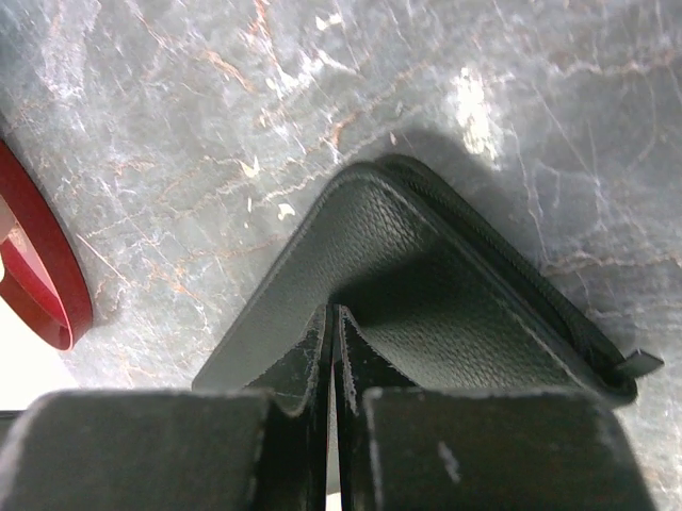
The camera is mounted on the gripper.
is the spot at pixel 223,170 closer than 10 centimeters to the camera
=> Nope.
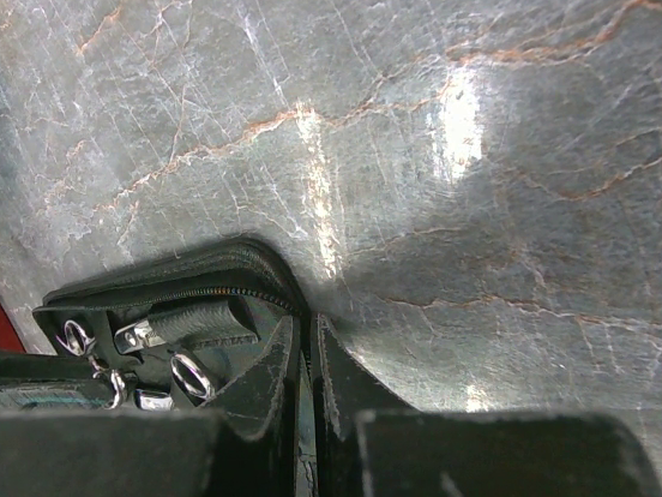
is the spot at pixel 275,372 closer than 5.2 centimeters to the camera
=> Nope.
